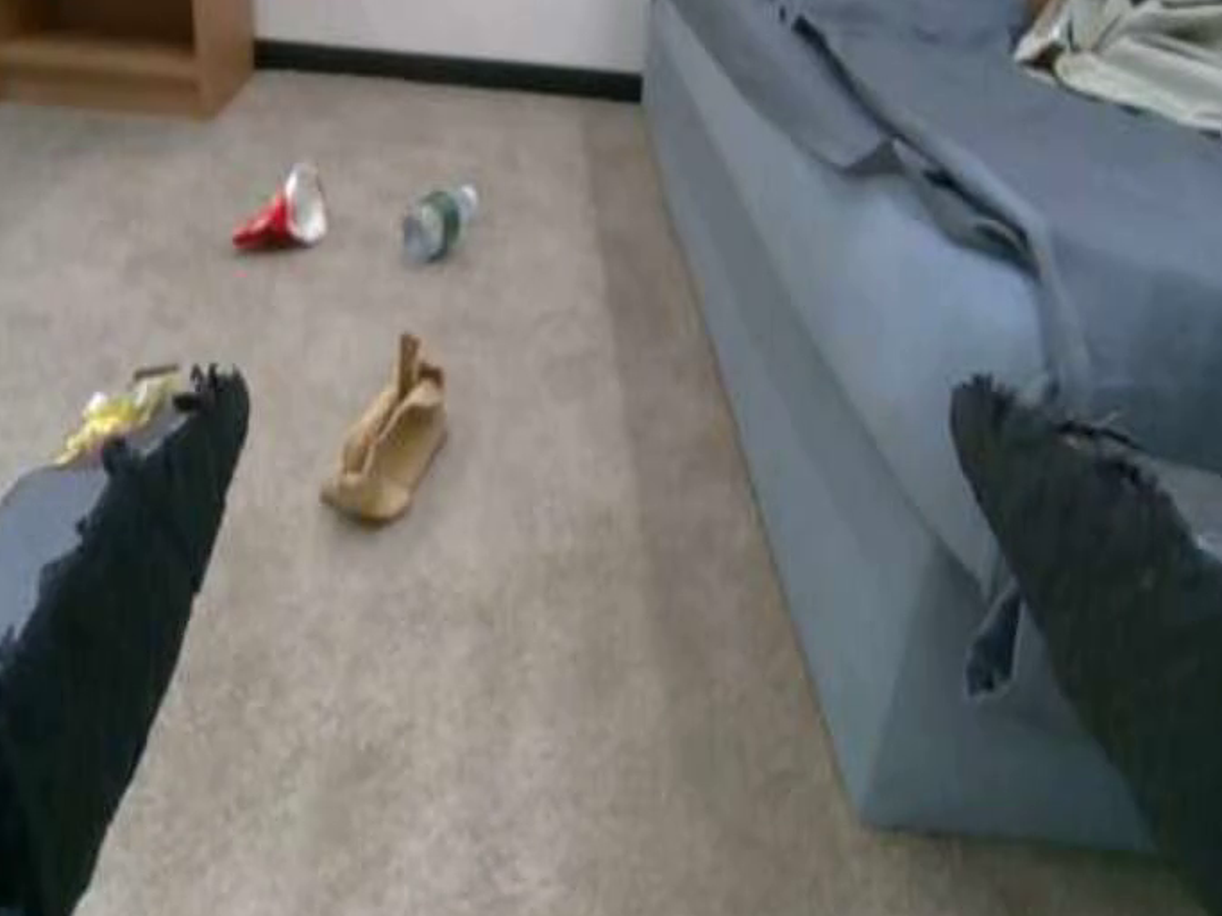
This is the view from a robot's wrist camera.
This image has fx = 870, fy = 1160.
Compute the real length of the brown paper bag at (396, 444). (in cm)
15.0 centimeters
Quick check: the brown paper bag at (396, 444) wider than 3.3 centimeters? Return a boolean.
true
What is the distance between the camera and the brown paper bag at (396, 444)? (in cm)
78.1 centimeters
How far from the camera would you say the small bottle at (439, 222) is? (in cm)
114.4 centimeters
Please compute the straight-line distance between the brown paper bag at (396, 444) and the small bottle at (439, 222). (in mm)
418 millimeters
